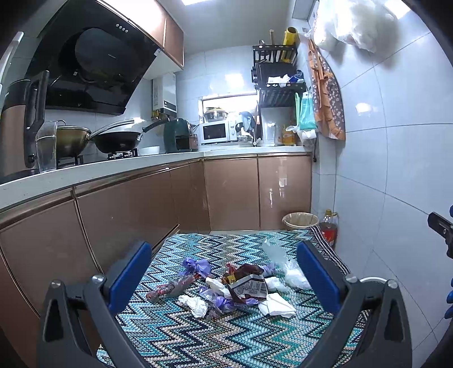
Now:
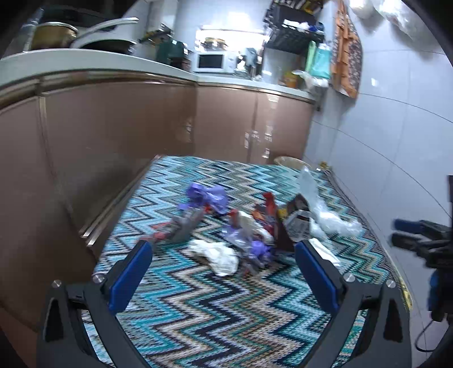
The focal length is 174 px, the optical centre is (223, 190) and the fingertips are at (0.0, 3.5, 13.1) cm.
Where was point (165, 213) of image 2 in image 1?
[168, 278]
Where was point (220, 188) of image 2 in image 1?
[204, 261]
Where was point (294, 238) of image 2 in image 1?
[253, 294]
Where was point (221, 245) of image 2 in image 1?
[198, 298]
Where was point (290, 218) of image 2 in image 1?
[239, 282]
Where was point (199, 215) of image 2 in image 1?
[188, 279]
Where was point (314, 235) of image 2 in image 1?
[277, 290]
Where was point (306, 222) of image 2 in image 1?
[261, 282]
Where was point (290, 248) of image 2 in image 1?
[243, 302]
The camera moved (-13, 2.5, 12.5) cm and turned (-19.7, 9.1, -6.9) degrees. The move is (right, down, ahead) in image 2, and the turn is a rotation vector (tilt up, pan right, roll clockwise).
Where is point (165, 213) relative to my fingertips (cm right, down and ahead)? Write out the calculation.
Same point in image 1: (168, 278)
Lens distortion: too large to triangulate
Depth: about 32.6 cm
Right of the camera: about -11.5 cm
Down from the camera: about 4.5 cm
From the fingertips = (right, down, depth) - fingertips = (-11.5, 4.5, 32.6) - (0.0, 3.5, 13.1) = (-11.5, 1.0, 19.5) cm
Between the fingers? no
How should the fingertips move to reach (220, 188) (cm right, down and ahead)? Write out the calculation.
Same point in image 1: (204, 261)
Lens distortion: small
Without the rotation = (204, 261) rotated by (19.7, -9.1, 6.9) degrees = (173, 195)
Disparity in x = 173 - 220 = -47 px
Pixels from centre = 173 - 223 = -50 px
Depth = (focal length * move right - pixels from centre * move ahead) / disparity = (174 * (-13) - (-50) * 12.5) / (-47) = (-2262 - (-625)) / (-47) = -1637 / (-47) = 34.8 cm
Right of the camera: about -0.8 cm
Down from the camera: about -0.4 cm
From the fingertips = (right, down, depth) - fingertips = (-0.8, -0.4, 34.8) - (0.0, 3.5, 13.1) = (-0.8, -3.9, 21.7) cm
Between the fingers? no
